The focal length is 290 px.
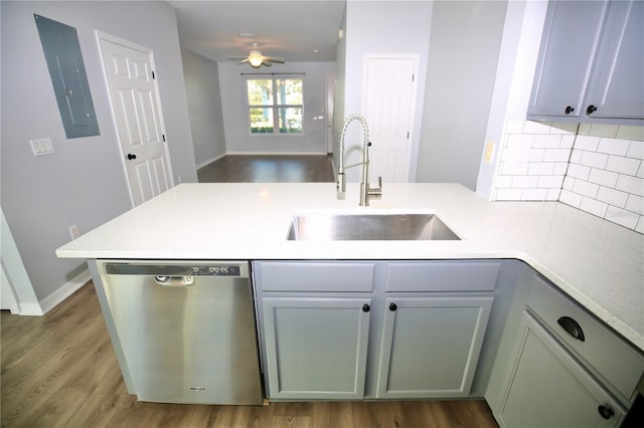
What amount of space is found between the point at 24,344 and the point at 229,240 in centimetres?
183

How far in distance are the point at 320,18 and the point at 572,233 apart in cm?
450

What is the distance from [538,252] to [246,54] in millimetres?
7750

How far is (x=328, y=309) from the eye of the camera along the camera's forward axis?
1.18 metres

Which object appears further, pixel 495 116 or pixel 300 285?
pixel 495 116

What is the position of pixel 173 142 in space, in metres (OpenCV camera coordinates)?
(-2.03, -0.98, 3.97)

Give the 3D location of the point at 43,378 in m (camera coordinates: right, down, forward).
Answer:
(-1.55, 0.92, 1.62)

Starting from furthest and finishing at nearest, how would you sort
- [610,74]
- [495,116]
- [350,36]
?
[350,36], [495,116], [610,74]

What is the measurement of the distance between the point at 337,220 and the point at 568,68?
1.18 m

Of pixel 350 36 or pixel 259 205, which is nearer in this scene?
pixel 259 205

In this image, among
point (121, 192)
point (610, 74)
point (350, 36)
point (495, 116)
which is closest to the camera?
point (610, 74)

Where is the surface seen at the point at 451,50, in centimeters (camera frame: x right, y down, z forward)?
(137, -173, 308)

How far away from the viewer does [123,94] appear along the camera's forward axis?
294 centimetres

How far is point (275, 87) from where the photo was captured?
852cm

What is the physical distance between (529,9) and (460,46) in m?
1.76

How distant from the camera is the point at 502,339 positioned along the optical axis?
48.6 inches

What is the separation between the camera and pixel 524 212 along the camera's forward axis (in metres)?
1.45

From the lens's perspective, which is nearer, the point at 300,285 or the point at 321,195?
the point at 300,285

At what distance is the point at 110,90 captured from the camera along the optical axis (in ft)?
9.03

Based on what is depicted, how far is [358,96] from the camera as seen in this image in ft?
12.9

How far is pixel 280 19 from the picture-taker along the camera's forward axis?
173 inches

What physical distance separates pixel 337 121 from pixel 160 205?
464cm

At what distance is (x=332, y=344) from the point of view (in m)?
1.25
